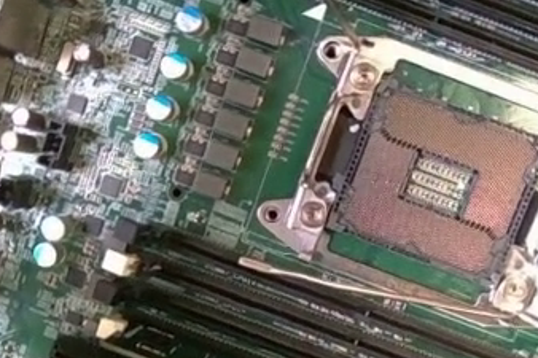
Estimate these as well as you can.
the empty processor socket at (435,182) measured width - 5.7 cm
